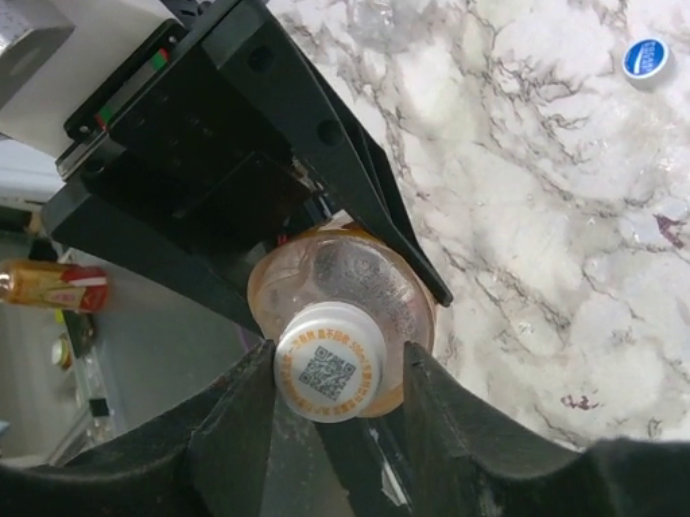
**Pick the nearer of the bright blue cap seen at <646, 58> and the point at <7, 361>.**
the bright blue cap seen at <646, 58>

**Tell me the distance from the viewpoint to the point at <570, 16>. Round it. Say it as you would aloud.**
forty-one centimetres

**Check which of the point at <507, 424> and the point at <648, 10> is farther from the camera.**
the point at <648, 10>

